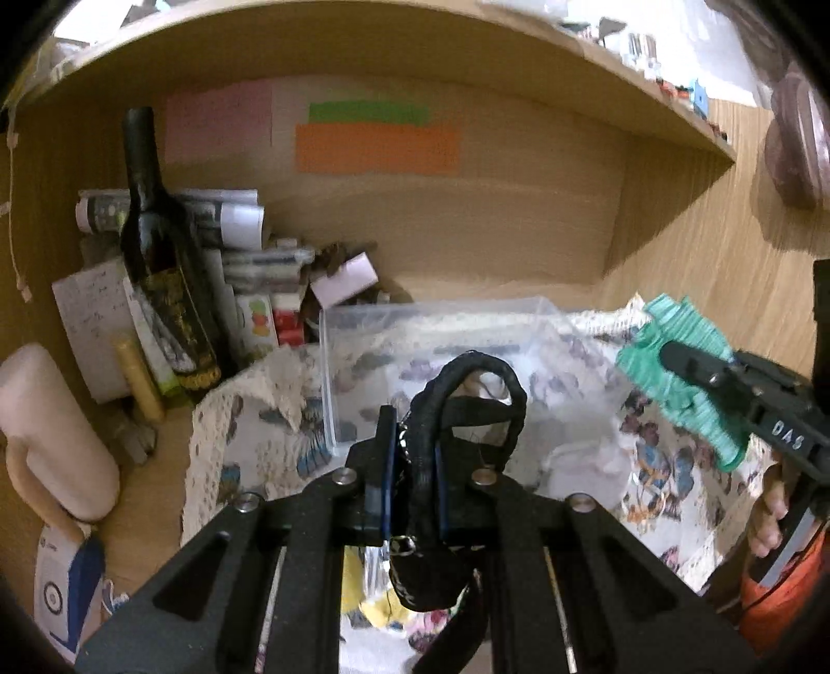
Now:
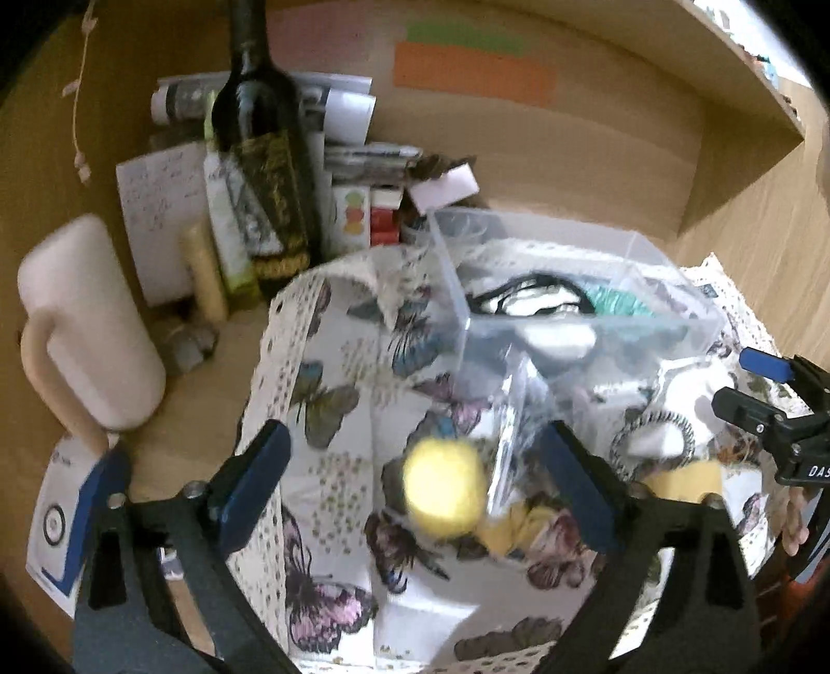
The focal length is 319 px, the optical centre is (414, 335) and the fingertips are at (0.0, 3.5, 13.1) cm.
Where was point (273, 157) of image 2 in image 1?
[172, 290]
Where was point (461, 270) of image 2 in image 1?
[364, 362]
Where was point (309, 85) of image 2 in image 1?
[203, 202]
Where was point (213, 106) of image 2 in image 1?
[121, 235]
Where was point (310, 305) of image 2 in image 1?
[226, 413]
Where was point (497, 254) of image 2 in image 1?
[400, 338]
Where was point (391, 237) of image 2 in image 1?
[296, 335]
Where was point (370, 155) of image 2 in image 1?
[267, 261]
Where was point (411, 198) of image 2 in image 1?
[314, 293]
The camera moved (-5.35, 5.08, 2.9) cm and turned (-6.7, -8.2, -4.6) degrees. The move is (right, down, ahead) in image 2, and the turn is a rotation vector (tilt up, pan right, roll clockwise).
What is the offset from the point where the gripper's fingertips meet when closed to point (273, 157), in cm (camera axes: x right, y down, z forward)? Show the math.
Same point in image 1: (172, 290)
Lens distortion: too large to triangulate
Depth ≈ 17.6 cm
Right of the camera ≈ -9.6 cm
Down from the camera ≈ -12.1 cm
From the fingertips = (right, down, depth) - fingertips = (-9.6, -12.1, 17.6) - (0.0, 3.5, 13.1) = (-9.6, -15.6, 4.5) cm
If I closed now, would that point be between the fingertips? no
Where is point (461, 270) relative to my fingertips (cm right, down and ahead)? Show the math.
Same point in image 1: (364, 362)
Lens distortion: small
With the camera's turn undone = (364, 362) rotated by (6.7, 8.2, 4.6) degrees = (410, 322)
Shift in y = 322 - 270 = 52 px
Pixels from centre = 322 - 335 = -13 px
Depth = (focal length * move down - pixels from centre * move ahead) / shift = (319 * 5.08 - (-13) * 2.9) / 52 = (1620.52 - (-37.7)) / 52 = 1658.22 / 52 = 31.9 cm
Right of the camera = (x - centre x) * depth / focal length = (461 - 414) * 31.9 / 319 = 4.7 cm
Down from the camera = (y - centre y) * depth / focal length = (270 - 335) * 31.9 / 319 = -6.5 cm
From the fingertips = (right, down, depth) - fingertips = (4.7, -6.5, 31.9) - (0.0, 3.5, 13.1) = (4.7, -10.0, 18.8) cm
If I closed now, would that point be between the fingertips? no
